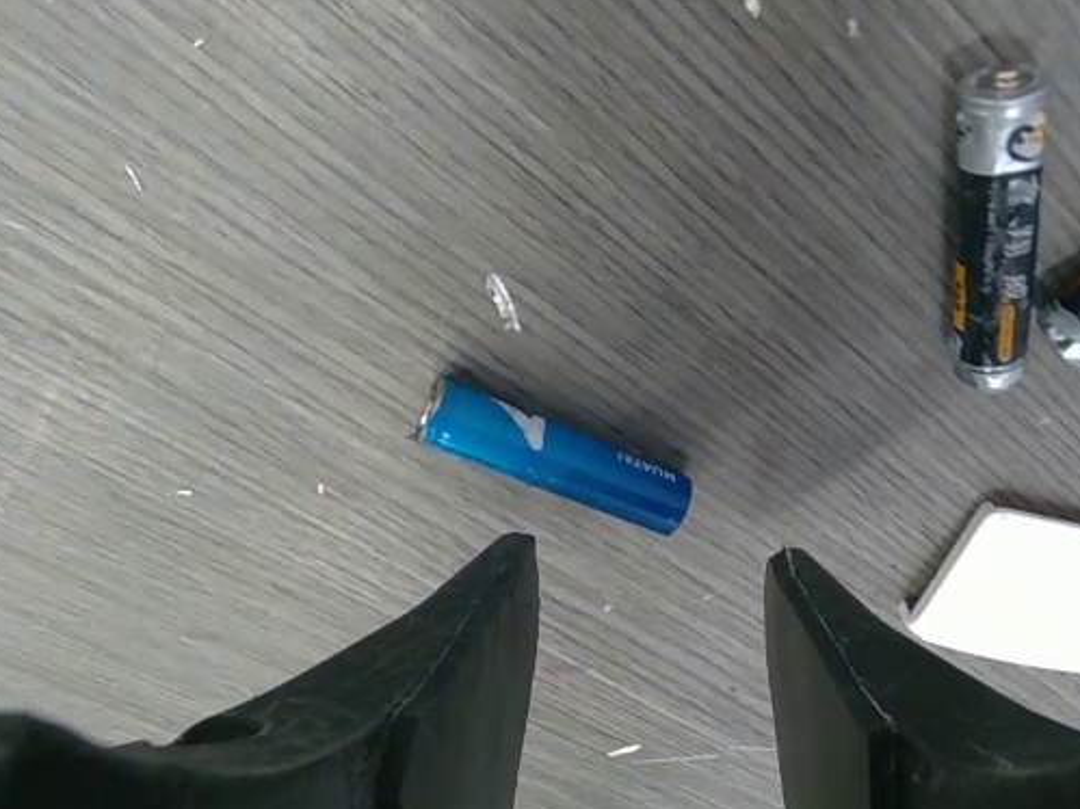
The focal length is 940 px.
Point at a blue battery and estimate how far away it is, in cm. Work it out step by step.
Pixel: (475, 425)
Opposite edges: (425, 406), (686, 511)
Apparent span = sqrt((686 - 425)^2 + (511 - 406)^2) = 281 px
Real span: about 4.3 cm
Distance = focal length * real span / apparent span = 940 * 4.3 / 281 = 14.4 cm
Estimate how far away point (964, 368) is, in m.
0.129
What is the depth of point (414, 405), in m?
0.144
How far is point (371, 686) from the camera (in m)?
0.083
